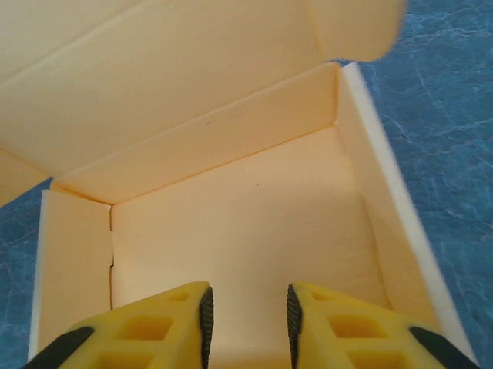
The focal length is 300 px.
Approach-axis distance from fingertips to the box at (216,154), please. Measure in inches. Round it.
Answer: 3 inches
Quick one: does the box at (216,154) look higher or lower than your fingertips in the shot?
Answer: higher
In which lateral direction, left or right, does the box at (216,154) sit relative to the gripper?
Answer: left
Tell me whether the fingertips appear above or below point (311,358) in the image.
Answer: above
